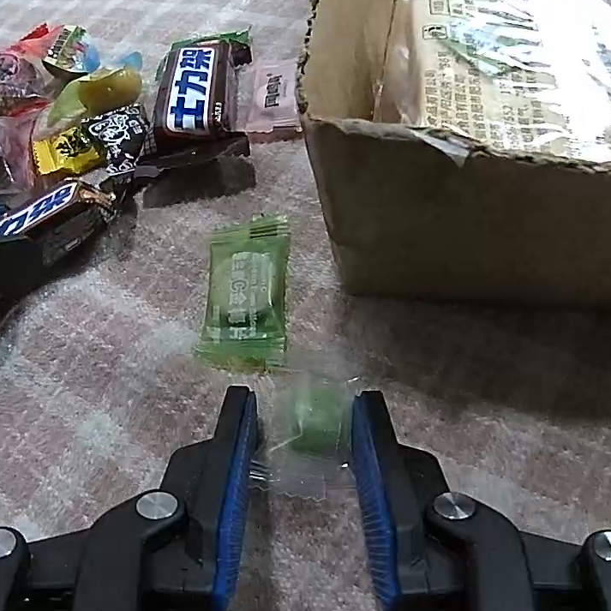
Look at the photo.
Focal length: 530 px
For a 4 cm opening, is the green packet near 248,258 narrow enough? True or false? True
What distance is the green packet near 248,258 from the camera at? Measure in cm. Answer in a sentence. The camera is separated from the green packet near 248,258 by 16.0 cm.
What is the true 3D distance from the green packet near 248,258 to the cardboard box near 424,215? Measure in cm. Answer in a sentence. The distance separating the green packet near 248,258 and the cardboard box near 424,215 is roughly 6.6 cm.
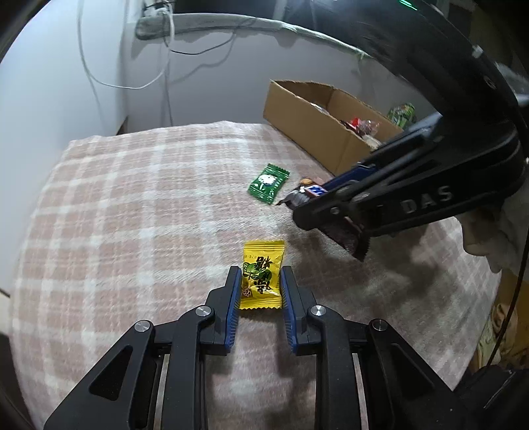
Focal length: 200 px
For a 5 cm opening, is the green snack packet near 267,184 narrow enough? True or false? True
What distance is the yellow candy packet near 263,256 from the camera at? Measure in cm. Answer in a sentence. The camera is separated from the yellow candy packet near 263,256 by 12.8 cm.
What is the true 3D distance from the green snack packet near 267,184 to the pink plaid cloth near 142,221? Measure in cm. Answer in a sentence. The distance separating the green snack packet near 267,184 and the pink plaid cloth near 142,221 is roughly 11.5 cm.
